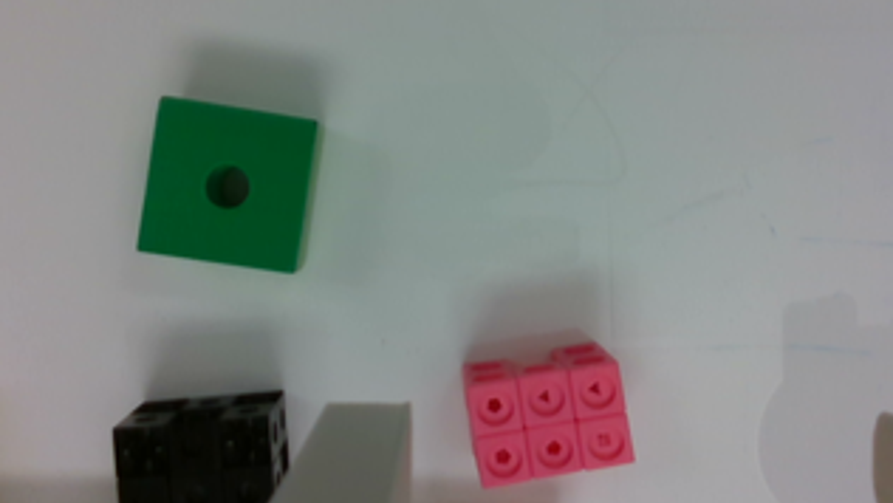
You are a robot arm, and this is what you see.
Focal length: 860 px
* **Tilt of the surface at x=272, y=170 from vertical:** 89°
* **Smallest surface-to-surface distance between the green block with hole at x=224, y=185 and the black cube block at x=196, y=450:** 0.05 m
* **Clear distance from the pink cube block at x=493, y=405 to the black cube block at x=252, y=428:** 0.07 m
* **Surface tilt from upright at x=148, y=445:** 80°
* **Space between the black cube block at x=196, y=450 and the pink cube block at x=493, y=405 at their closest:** 0.09 m
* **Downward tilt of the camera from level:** 86°
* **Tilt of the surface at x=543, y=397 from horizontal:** 2°
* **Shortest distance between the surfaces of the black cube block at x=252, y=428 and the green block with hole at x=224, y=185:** 0.05 m
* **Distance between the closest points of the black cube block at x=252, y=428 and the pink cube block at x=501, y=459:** 0.07 m
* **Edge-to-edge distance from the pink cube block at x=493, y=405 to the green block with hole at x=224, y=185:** 0.08 m
